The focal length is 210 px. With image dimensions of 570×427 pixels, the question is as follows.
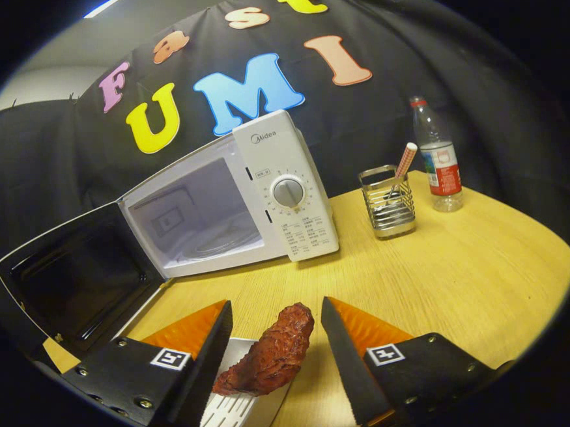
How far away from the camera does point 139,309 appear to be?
1.038 feet

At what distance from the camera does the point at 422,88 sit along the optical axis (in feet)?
1.684

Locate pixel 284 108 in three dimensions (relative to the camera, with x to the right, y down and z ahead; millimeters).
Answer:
(1, -403, 633)

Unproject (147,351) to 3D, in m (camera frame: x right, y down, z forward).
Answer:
(-0.058, 0.067, 0.057)

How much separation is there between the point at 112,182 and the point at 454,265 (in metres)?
1.216

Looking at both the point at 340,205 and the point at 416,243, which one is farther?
the point at 340,205

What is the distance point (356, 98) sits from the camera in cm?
59.0

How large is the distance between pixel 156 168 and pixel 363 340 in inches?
36.20

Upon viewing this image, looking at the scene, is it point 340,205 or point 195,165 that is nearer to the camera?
point 195,165

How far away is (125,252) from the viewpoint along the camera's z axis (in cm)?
36.3

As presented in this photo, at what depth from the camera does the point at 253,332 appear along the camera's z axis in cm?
21.2

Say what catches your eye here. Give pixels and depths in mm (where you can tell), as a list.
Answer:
- white slotted tray [230,409]
- clear plastic bottle [438,155]
- white microwave [243,197]
- glass turntable [217,239]
- metal wire holder [388,202]
- wooden table [452,275]: 171 mm

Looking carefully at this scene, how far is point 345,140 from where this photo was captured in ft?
2.093

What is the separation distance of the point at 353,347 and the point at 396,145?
0.719m

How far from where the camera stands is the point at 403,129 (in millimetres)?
592

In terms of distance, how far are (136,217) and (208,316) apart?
35.9cm

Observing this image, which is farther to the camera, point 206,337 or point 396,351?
point 206,337

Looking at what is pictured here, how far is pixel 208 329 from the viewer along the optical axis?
9.5 centimetres
